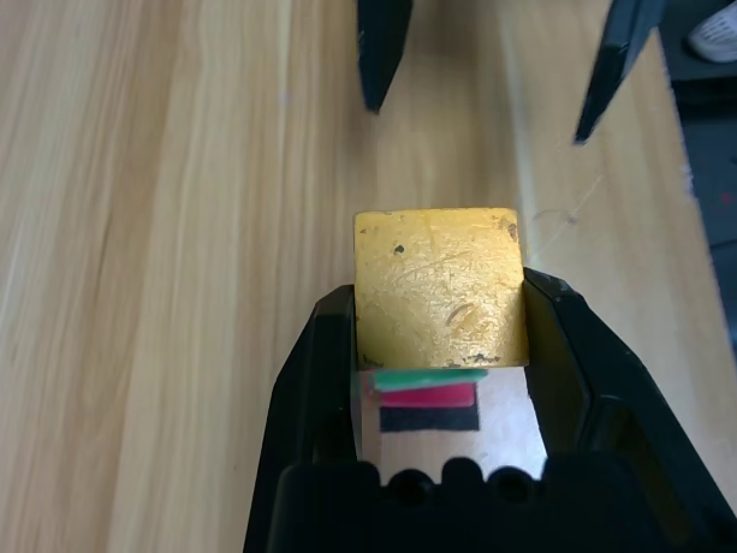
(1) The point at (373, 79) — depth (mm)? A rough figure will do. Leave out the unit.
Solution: 187
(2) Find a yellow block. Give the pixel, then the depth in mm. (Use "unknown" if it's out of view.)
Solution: (439, 285), 115 mm
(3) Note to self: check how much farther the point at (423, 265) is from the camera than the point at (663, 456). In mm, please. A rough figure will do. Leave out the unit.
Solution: 48
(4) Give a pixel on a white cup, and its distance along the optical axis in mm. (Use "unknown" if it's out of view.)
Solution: unknown
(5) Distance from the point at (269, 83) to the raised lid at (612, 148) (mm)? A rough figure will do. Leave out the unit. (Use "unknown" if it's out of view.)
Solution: unknown
